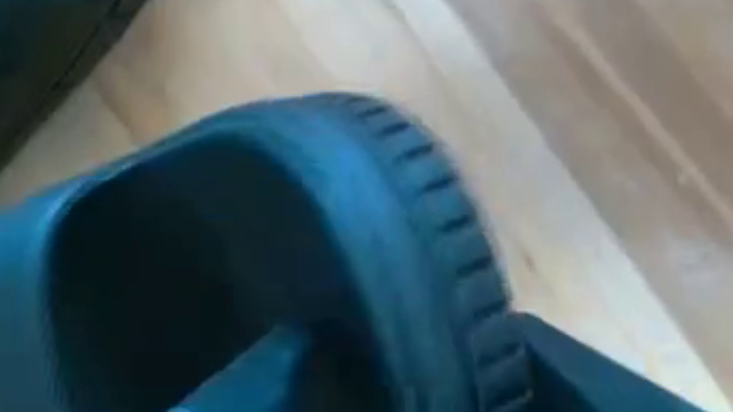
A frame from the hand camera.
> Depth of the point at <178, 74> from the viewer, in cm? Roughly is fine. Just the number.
18
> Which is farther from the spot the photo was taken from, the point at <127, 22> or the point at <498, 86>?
point at <127, 22>
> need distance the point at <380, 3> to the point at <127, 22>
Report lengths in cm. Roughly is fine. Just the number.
7
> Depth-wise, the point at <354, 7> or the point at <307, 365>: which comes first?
point at <307, 365>
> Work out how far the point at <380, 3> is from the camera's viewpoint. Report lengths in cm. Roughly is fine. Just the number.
16
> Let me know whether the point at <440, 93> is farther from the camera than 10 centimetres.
yes
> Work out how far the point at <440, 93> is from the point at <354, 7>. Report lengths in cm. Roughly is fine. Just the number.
3
